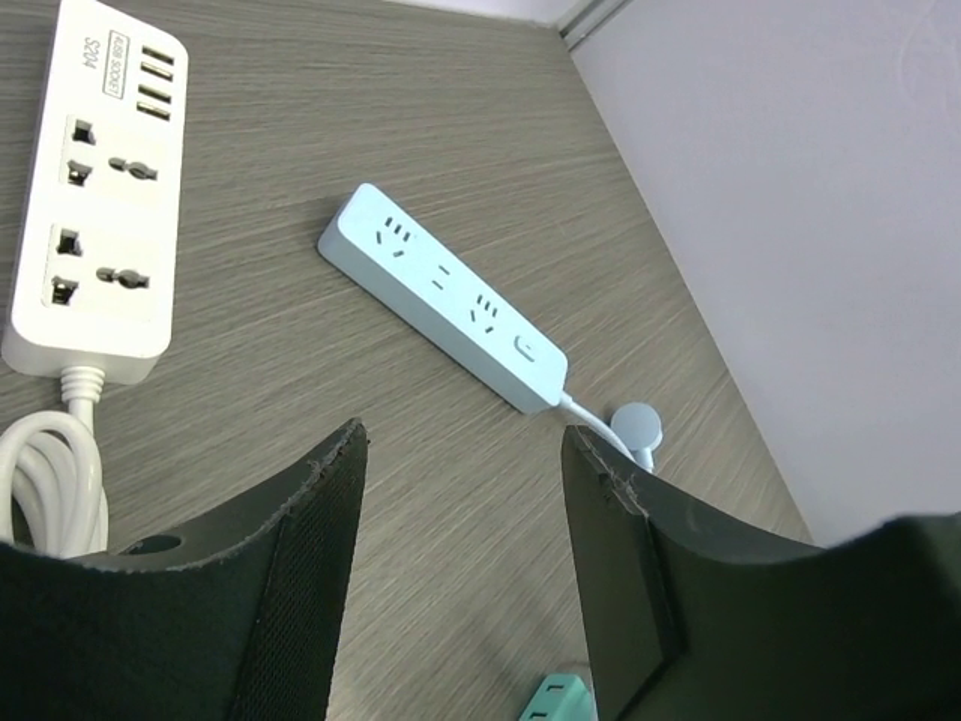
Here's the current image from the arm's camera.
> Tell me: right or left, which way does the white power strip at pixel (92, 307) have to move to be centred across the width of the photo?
right
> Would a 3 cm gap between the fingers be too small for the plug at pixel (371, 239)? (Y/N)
Y
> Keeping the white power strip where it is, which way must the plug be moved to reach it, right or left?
left
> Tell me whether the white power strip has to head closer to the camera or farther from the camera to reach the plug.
farther
